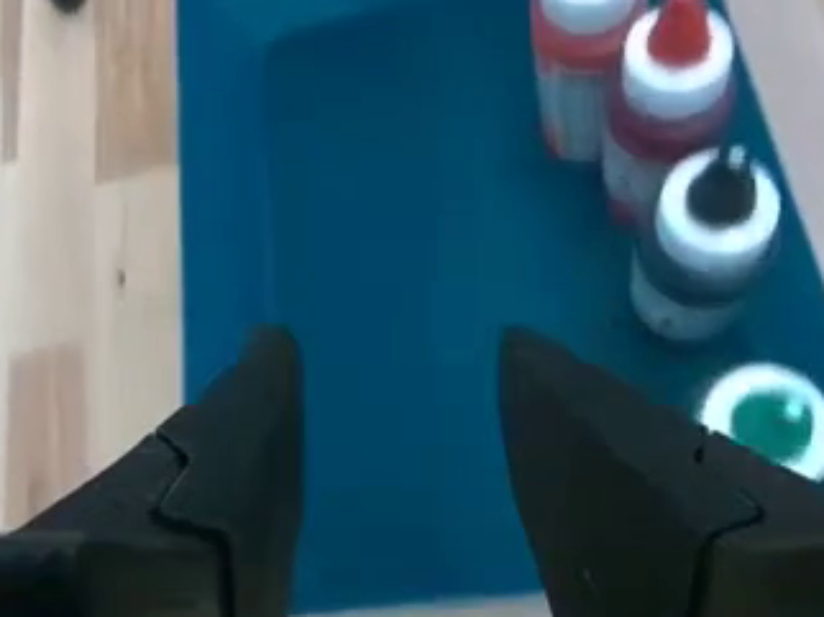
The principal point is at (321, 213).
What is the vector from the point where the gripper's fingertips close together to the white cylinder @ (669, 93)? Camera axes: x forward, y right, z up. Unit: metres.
(0.108, 0.080, 0.050)
